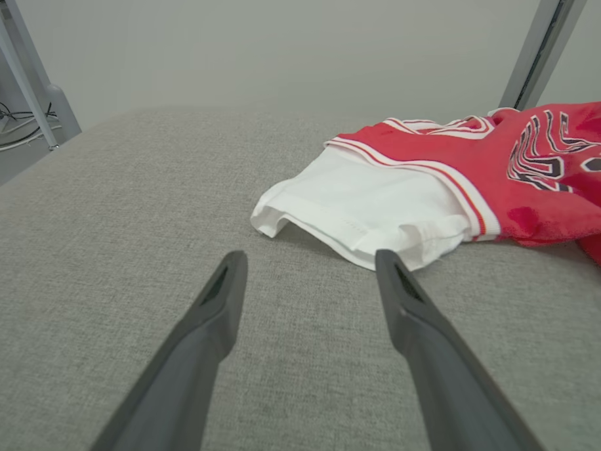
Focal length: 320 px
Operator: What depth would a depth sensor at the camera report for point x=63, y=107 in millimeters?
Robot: 767
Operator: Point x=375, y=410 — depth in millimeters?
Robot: 118
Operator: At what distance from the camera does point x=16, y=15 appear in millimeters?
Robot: 634
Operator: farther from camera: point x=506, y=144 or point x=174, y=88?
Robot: point x=174, y=88
